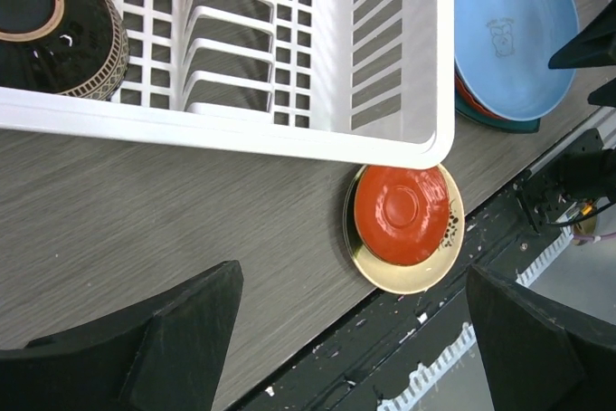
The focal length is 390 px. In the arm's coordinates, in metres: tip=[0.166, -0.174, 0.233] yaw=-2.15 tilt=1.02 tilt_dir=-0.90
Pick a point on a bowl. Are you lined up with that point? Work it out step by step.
Bowl: at (51, 43)
Where the gripper would land if lowered straight down: (239, 255)
Offset right in the picture ≈ -0.126 m
Offset up in the picture ≈ 0.128 m
Picture right, in the arm's axes = (cos(yaw), sin(yaw)) = (cos(-2.15), sin(-2.15)) = (-0.547, -0.837)
Picture up, in the arm's axes = (-sin(yaw), cos(yaw)) = (0.837, -0.547)
Move = offset right × picture right + offset up × picture up = -0.126 × (-0.547, -0.837) + 0.128 × (0.837, -0.547) = (0.176, 0.035) m
Goal = tip + move = (0.166, -0.174) + (0.176, 0.035) = (0.342, -0.139) m
Distance to move = √(0.176² + 0.035²) = 0.179 m
Lined up (within 0.02 m)? 0.179 ≥ 0.02, so no
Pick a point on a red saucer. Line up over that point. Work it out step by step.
Red saucer: at (402, 196)
Where the gripper would land if lowered straight down: (239, 255)
Offset right in the picture ≈ 0.161 m
Offset up in the picture ≈ 0.059 m
Picture right, in the arm's axes = (cos(yaw), sin(yaw)) = (cos(-2.15), sin(-2.15)) = (-0.547, -0.837)
Picture up, in the arm's axes = (-sin(yaw), cos(yaw)) = (0.837, -0.547)
Move = offset right × picture right + offset up × picture up = 0.161 × (-0.547, -0.837) + 0.059 × (0.837, -0.547) = (-0.039, -0.167) m
Goal = tip + move = (0.166, -0.174) + (-0.039, -0.167) = (0.127, -0.341) m
Distance to move = √((-0.039)² + (-0.167)²) = 0.171 m
Lined up before the move (within 0.02 m)? 0.171 ≥ 0.02, so no
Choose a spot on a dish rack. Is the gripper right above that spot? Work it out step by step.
Dish rack: at (323, 85)
Where the gripper would land if lowered straight down: (239, 255)
Offset right in the picture ≈ 0.073 m
Offset up in the picture ≈ 0.161 m
Picture right, in the arm's axes = (cos(yaw), sin(yaw)) = (cos(-2.15), sin(-2.15)) = (-0.547, -0.837)
Picture up, in the arm's axes = (-sin(yaw), cos(yaw)) = (0.837, -0.547)
Move = offset right × picture right + offset up × picture up = 0.073 × (-0.547, -0.837) + 0.161 × (0.837, -0.547) = (0.095, -0.149) m
Goal = tip + move = (0.166, -0.174) + (0.095, -0.149) = (0.261, -0.323) m
Distance to move = √(0.095² + (-0.149)²) = 0.177 m
Lined up (within 0.02 m)? 0.177 ≥ 0.02, so no
